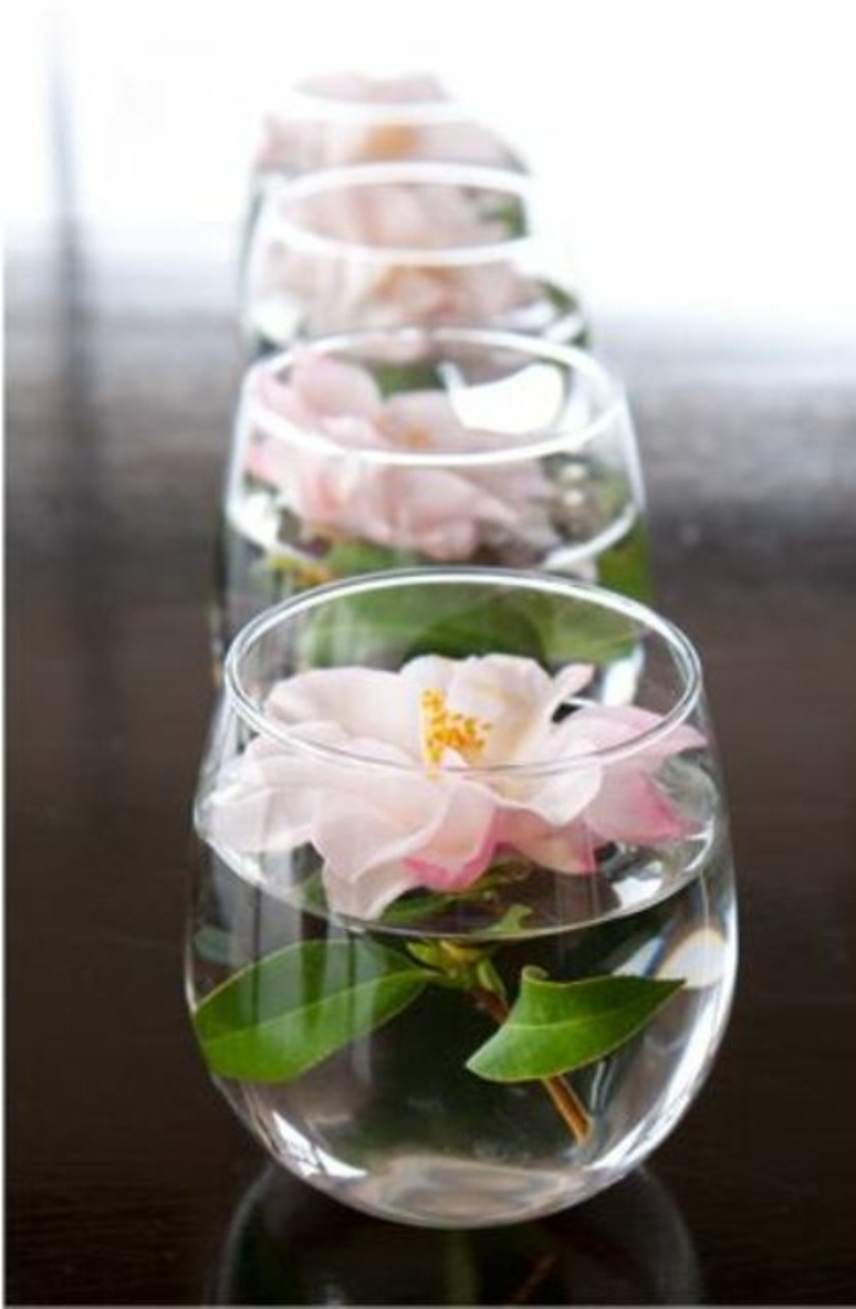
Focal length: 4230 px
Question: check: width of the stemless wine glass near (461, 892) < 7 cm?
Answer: No.

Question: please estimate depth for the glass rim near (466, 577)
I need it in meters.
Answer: The camera is 0.794 m from the glass rim near (466, 577).

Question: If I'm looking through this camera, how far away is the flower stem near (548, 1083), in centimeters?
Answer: The depth is 72.8 cm.

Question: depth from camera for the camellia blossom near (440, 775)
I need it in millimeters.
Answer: Roughly 714 mm.

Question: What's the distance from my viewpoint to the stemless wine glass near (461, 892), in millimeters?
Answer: Estimated at 720 mm.

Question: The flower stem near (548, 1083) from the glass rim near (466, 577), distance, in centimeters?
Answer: About 11.1 cm.

